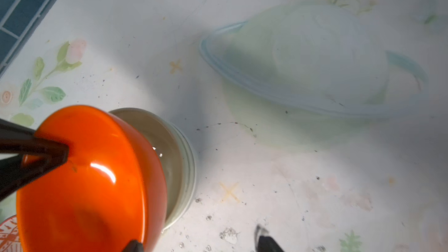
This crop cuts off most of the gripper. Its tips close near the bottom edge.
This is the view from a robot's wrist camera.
### What distance is the orange bowl located at <88, 193> from the camera at in meters?
0.169

### how far is the orange bowl located at <88, 193> off the gripper centerline, left or right in meters?
left: 0.087

